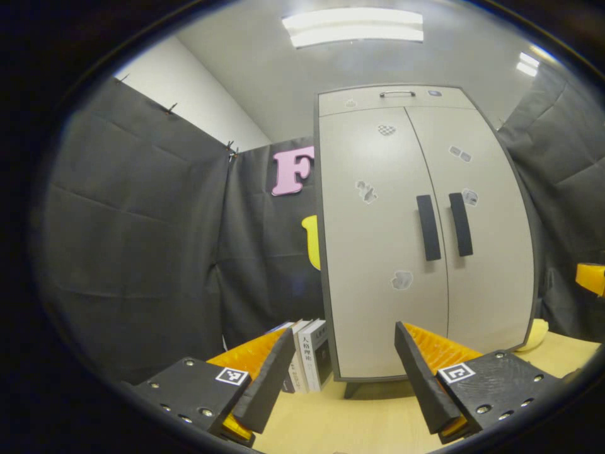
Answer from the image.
[request] distance from camera to the drawer at pixel column 396, row 98?
[reply] 46.3 cm.
[request] distance from camera to the shoe cabinet at pixel column 425, row 239?
[reply] 33.5 cm.
[request] distance from camera to point column 321, row 209?
[reply] 46.7 cm.
